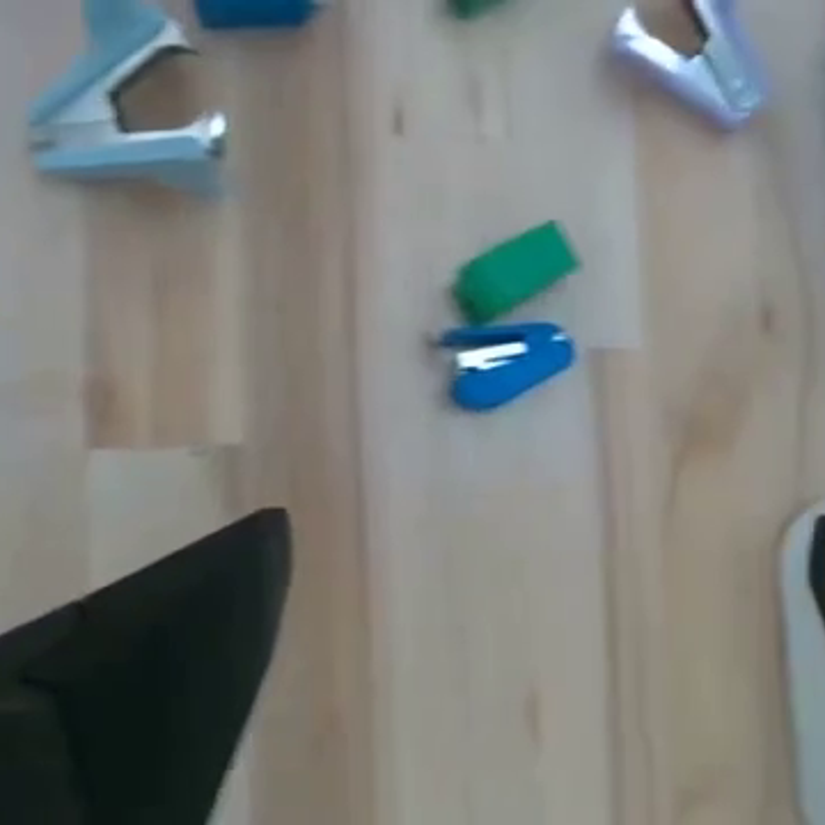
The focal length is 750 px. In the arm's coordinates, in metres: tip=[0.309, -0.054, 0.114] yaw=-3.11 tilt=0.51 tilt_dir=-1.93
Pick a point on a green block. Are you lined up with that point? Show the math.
Green block: at (516, 271)
Spot straight below the gripper: (437, 519)
Gap right in the image ≈ 0.020 m
Gap up in the image ≈ 0.074 m
Image right, in the arm's axes = (cos(yaw), sin(yaw)) = (cos(-3.11), sin(-3.11)) = (-1.000, -0.032)
Image up, in the arm's axes = (-sin(yaw), cos(yaw)) = (0.032, -1.000)
Move = gap right × image right + gap up × image up = 0.020 × (-1.000, -0.032) + 0.074 × (0.032, -1.000) = (-0.018, -0.075) m
Goal = tip + move = (0.309, -0.054) + (-0.018, -0.075) = (0.291, -0.129) m
Length of the move = √((-0.018)² + (-0.075)²) = 0.077 m
Lined up (within 0.02 m)? 0.077 ≥ 0.02, so no
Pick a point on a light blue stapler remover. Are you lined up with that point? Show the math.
Light blue stapler remover: at (88, 150)
Spot straight below the gripper: (437, 519)
Gap right in the image ≈ -0.102 m
Gap up in the image ≈ 0.103 m
Image right, in the arm's axes = (cos(yaw), sin(yaw)) = (cos(-3.11), sin(-3.11)) = (-1.000, -0.032)
Image up, in the arm's axes = (-sin(yaw), cos(yaw)) = (0.032, -1.000)
Move = gap right × image right + gap up × image up = -0.102 × (-1.000, -0.032) + 0.103 × (0.032, -1.000) = (0.105, -0.100) m
Goal = tip + move = (0.309, -0.054) + (0.105, -0.100) = (0.414, -0.154) m
Length of the move = √(0.105² + (-0.100)²) = 0.145 m
Lined up (within 0.02 m)? 0.145 ≥ 0.02, so no
